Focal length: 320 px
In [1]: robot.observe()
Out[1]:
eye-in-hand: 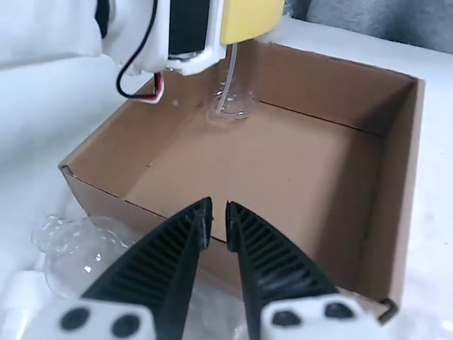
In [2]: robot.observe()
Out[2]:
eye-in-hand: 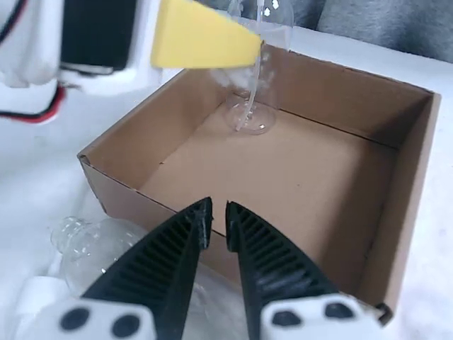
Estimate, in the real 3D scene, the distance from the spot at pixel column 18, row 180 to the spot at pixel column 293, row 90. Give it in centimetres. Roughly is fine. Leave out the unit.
22

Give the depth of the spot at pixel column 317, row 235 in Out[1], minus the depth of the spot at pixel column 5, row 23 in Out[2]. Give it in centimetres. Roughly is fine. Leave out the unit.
13

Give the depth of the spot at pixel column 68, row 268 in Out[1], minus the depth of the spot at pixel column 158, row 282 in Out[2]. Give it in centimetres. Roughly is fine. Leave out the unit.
9

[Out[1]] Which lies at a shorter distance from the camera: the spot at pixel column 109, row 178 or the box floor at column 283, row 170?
spot at pixel column 109, row 178

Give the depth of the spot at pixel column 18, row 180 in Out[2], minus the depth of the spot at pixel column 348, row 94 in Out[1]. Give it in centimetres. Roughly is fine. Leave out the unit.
-4

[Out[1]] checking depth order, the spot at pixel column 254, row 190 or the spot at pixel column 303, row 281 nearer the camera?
spot at pixel column 303, row 281

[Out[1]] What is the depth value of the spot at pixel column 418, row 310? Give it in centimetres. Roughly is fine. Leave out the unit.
17

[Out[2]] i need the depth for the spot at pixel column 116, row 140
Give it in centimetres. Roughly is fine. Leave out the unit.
20

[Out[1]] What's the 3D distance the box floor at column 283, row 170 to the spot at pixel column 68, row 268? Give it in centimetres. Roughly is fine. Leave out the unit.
16

